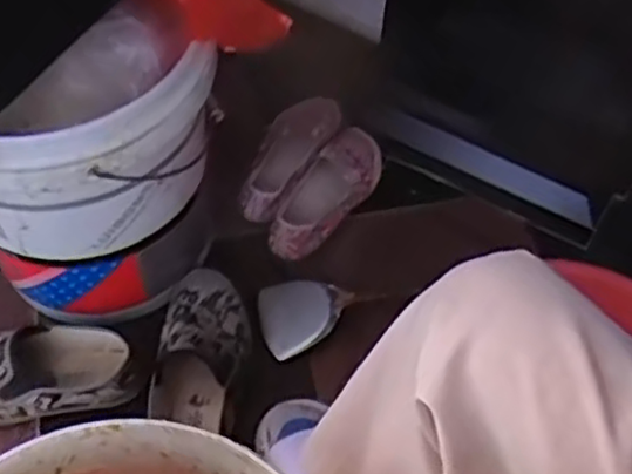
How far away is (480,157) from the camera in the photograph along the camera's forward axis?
100.7cm

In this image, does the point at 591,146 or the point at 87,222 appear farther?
the point at 591,146

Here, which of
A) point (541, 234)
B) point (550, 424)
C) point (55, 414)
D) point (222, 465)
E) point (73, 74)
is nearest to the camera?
point (550, 424)

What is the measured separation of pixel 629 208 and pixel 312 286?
0.427 metres

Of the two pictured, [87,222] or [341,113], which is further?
[341,113]

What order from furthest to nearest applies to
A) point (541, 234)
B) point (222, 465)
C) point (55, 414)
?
point (541, 234)
point (55, 414)
point (222, 465)

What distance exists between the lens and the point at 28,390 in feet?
2.645

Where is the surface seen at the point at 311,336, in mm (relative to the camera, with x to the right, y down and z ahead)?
(-6, 115, 899)

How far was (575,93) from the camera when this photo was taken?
3.286ft

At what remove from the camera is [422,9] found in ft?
3.134

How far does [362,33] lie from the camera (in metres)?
1.177

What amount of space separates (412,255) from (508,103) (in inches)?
9.48

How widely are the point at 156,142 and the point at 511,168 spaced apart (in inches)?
19.73

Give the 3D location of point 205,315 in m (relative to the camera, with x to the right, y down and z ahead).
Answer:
(-0.125, 0.089, 0.876)

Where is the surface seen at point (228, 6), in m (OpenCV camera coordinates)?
(-0.085, -0.222, 0.744)

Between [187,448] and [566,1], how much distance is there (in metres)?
0.674

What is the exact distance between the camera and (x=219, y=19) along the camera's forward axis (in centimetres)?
74.9

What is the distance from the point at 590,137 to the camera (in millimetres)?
1045

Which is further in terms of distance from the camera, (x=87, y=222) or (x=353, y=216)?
(x=353, y=216)

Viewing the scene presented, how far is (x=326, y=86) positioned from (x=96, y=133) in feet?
1.570

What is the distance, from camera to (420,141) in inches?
40.69

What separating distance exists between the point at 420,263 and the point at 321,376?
275mm

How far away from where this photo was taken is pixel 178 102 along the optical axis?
26.73 inches
